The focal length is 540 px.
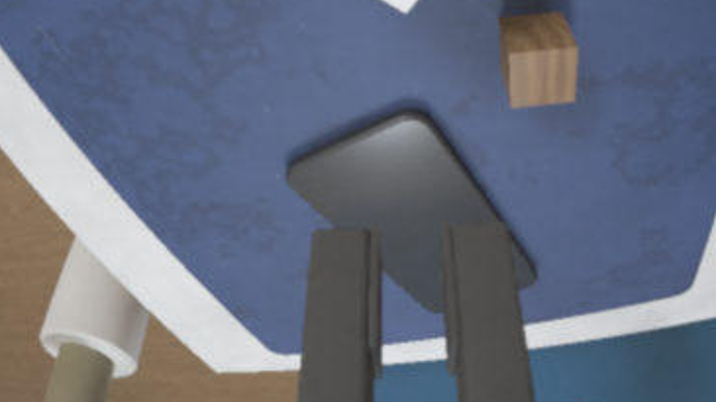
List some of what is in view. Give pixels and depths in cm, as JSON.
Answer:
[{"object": "phone", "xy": [401, 197], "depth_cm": 26.3}]

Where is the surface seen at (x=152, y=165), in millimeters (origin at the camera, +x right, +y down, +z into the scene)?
(-105, -18, 264)

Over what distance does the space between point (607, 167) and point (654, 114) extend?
39 mm

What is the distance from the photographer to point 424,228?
281 mm

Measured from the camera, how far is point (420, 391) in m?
0.747

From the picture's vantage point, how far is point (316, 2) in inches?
7.63

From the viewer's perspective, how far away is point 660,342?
2.262ft

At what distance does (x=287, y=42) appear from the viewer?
20.8cm

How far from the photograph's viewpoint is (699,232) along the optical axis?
0.290 metres

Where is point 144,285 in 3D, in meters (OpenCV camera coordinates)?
(-0.149, 0.058, 0.355)

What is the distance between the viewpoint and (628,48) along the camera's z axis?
0.651 feet

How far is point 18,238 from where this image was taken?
167.9 centimetres
